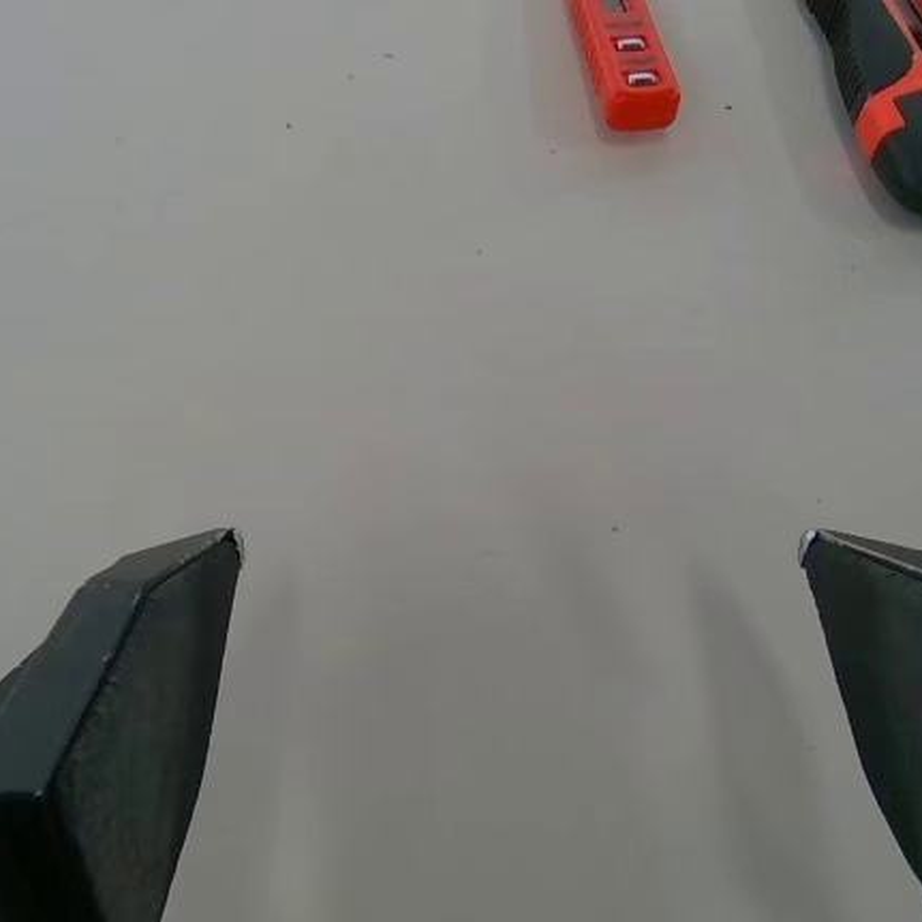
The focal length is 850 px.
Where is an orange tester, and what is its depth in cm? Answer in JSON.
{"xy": [621, 43], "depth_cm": 19.7}
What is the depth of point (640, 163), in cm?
19.7
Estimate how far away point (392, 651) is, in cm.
14.3
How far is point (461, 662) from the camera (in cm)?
14.3
